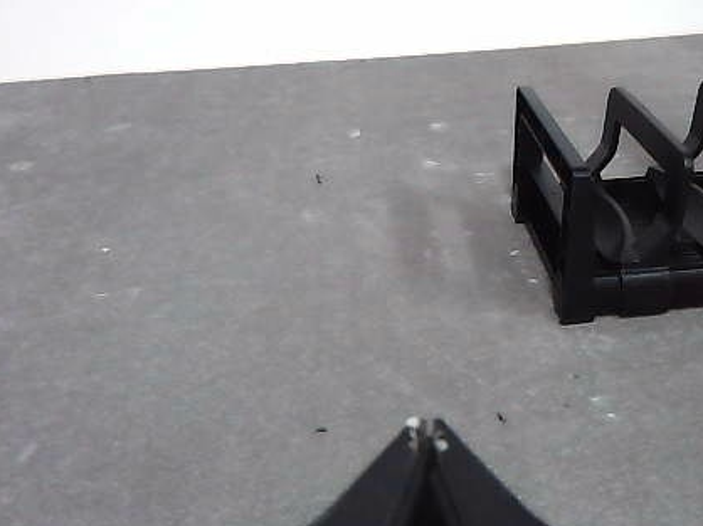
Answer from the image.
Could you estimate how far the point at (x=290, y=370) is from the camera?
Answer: 0.338m
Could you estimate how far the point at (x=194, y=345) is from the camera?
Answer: 0.361m
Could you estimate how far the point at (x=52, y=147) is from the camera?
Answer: 0.594m
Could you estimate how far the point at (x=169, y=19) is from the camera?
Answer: 0.735m
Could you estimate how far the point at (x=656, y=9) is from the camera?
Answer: 0.745m
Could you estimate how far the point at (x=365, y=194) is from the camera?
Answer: 0.490m
